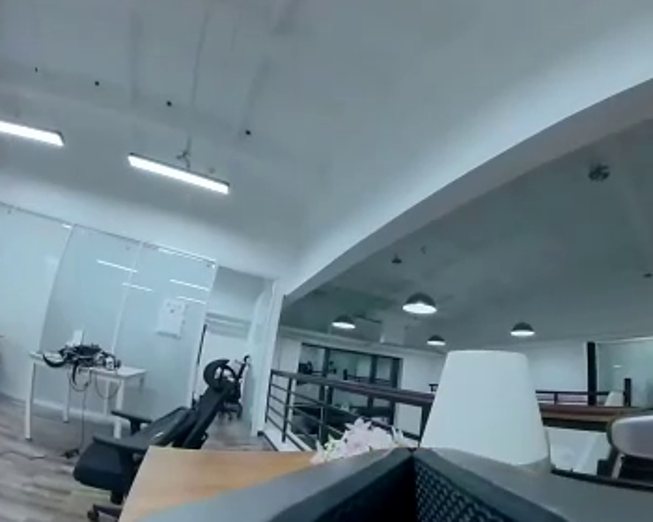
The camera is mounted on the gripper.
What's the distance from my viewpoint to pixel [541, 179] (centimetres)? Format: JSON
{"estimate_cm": 230.5}
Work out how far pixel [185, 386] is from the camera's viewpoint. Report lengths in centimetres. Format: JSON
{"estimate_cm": 360.7}
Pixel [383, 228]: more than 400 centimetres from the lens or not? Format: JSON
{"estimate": false}
